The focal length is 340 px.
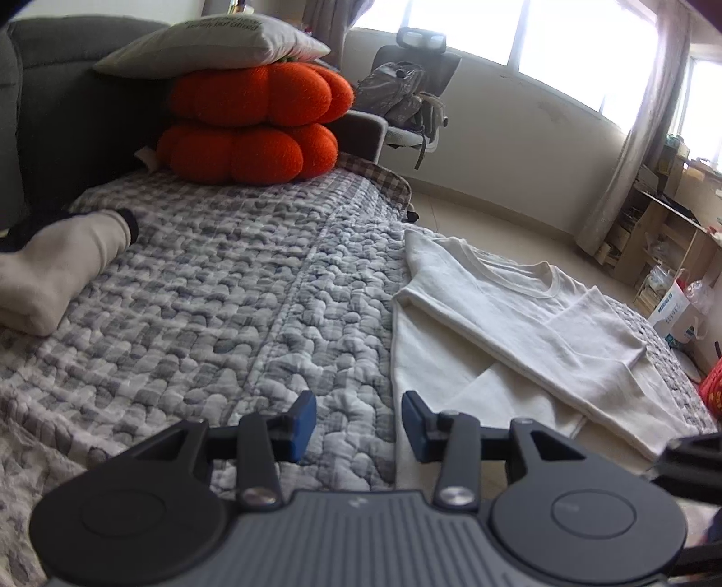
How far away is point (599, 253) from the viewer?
1.968 m

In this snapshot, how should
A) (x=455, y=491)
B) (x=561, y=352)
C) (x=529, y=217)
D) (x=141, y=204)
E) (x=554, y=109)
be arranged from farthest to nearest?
(x=529, y=217)
(x=554, y=109)
(x=141, y=204)
(x=561, y=352)
(x=455, y=491)

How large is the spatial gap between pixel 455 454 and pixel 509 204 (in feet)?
8.131

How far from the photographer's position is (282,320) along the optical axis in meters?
0.250

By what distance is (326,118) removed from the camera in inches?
22.42

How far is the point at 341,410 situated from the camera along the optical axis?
0.612 ft

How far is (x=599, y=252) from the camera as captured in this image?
1965mm

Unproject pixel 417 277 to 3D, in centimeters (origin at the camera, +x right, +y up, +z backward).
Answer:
(5.3, 3.6, -29.3)

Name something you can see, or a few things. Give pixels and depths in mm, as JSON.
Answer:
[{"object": "grey-and-white quilted bed cover", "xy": [226, 294], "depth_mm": 281}, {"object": "white cotton crew-neck T-shirt", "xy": [519, 325], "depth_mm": 292}]

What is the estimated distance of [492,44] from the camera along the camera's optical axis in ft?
5.065

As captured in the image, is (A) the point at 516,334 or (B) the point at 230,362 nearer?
(B) the point at 230,362

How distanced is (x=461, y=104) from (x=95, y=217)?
2.229m

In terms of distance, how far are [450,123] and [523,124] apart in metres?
0.517

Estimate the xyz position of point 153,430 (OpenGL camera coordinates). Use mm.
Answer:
(-118, -65, -162)

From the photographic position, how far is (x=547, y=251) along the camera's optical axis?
1.918m

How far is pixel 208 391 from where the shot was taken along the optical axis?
0.195 meters

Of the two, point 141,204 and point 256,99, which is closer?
point 141,204

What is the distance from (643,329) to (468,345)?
15.58 inches
